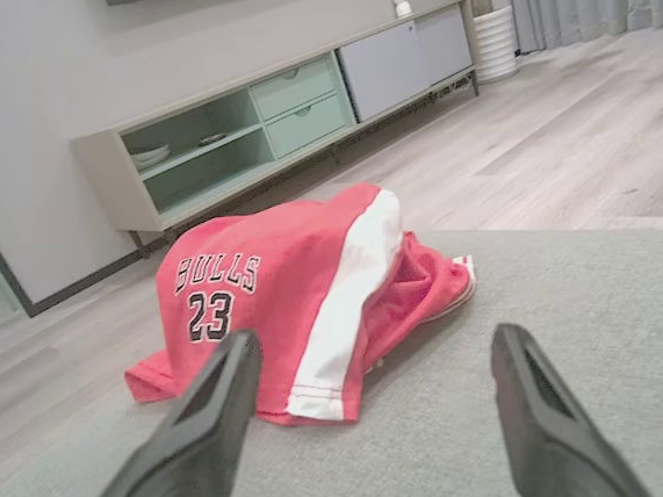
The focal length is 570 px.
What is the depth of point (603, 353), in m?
0.292
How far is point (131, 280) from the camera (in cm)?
209.6
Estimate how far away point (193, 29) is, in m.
2.328
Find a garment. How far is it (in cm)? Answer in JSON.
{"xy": [307, 272], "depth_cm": 35.8}
